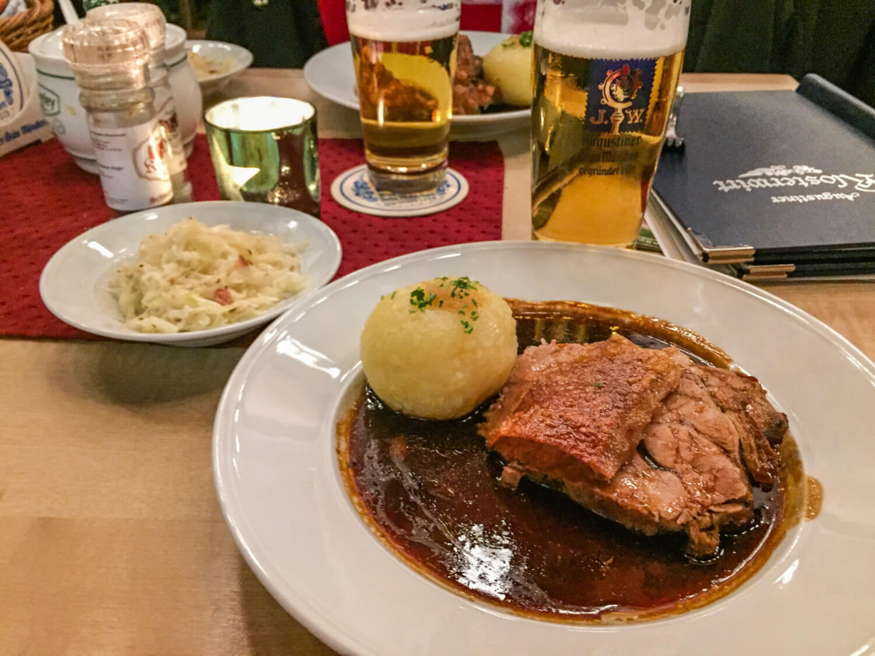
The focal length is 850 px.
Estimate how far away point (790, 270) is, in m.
0.483
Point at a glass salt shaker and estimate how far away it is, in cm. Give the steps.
Pixel: (121, 111)
Edges: (96, 20), (145, 207)
Apparent span = √((145 - 96)² + (207 - 20)²) = 193 px
Physical span ≈ 11.7 cm
Depth = focal length · physical span / apparent span = 850 · 11.7 / 193 = 51.5 cm
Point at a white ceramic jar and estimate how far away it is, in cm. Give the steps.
Pixel: (73, 112)
Edges: (40, 96), (199, 91)
Apparent span = √((199 - 40)² + (96 - 91)²) = 159 px
Physical span ≈ 11.0 cm
Depth = focal length · physical span / apparent span = 850 · 11.0 / 159 = 58.8 cm
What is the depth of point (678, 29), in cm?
45.7
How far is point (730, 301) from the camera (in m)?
0.436
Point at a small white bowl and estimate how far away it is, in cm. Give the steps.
Pixel: (123, 239)
Edges: (39, 287), (336, 239)
Apparent span = √((336 - 39)² + (287 - 239)²) = 301 px
Physical span ≈ 17.0 cm
Depth = focal length · physical span / apparent span = 850 · 17.0 / 301 = 48.0 cm
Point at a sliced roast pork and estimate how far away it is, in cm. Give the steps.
Pixel: (637, 437)
Edges: (498, 400), (776, 470)
Apparent span = √((776 - 498)² + (470 - 400)²) = 287 px
Physical span ≈ 12.6 cm
Depth = focal length · physical span / apparent span = 850 · 12.6 / 287 = 37.3 cm
